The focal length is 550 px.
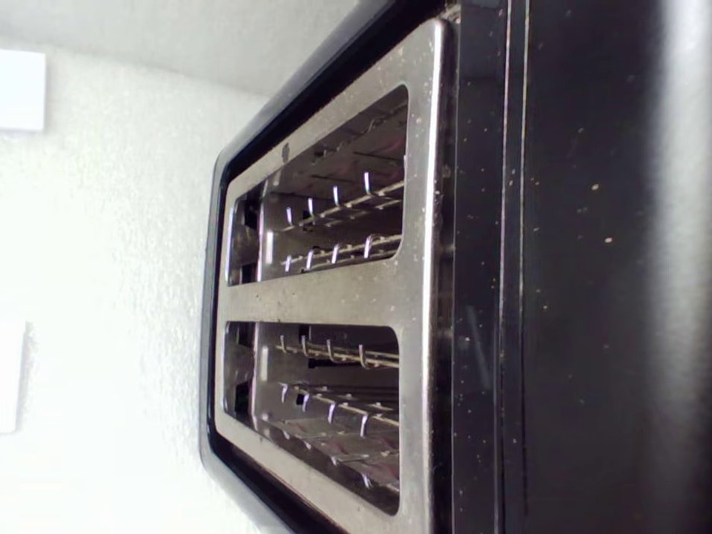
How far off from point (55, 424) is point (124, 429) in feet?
0.116

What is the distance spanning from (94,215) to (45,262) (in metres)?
0.044

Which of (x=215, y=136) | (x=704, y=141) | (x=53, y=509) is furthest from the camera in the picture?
(x=215, y=136)

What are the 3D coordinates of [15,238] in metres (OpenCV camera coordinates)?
(-0.206, -0.017, 0.347)

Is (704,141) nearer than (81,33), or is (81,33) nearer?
(704,141)

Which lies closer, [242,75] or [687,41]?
[687,41]

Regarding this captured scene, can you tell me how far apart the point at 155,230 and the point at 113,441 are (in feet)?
0.457

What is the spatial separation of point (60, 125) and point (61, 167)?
0.033 meters

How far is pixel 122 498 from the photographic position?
12.27 inches

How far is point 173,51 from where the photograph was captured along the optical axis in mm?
414

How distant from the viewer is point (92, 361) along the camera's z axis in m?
0.335

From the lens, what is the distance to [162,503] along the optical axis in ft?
1.044

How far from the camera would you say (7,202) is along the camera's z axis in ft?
1.162

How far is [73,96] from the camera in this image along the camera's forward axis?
15.76 inches

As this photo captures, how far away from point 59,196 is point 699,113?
1.236 feet

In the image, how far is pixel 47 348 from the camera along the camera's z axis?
0.329 m

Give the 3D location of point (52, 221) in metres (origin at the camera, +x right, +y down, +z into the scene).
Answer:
(-0.191, -0.029, 0.361)

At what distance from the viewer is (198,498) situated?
32.6cm

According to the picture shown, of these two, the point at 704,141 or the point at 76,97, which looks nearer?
the point at 704,141

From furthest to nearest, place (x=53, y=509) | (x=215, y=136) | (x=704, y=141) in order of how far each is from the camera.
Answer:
(x=215, y=136) > (x=53, y=509) > (x=704, y=141)

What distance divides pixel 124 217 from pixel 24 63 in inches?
5.13

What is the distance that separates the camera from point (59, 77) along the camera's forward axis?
402mm

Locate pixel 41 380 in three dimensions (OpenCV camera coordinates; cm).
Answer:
(-17.7, 6.4, 32.1)
